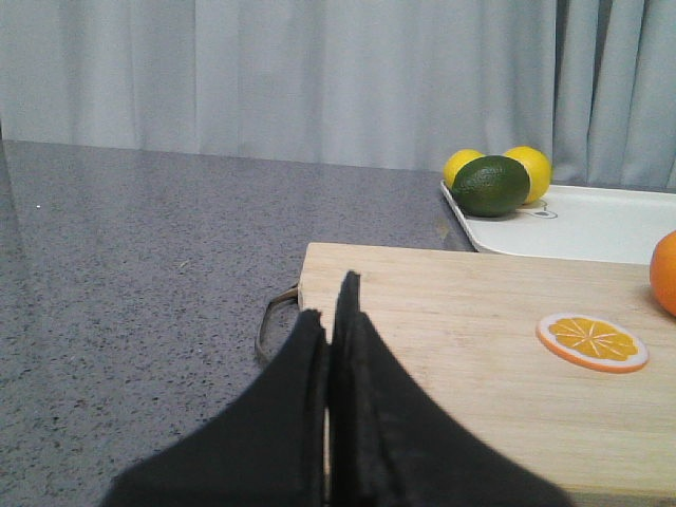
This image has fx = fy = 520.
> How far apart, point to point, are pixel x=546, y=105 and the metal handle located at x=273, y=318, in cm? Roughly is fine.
Approximately 57 centimeters.
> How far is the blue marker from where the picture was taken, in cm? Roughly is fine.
I can't answer that: there isn't a blue marker in the photo.
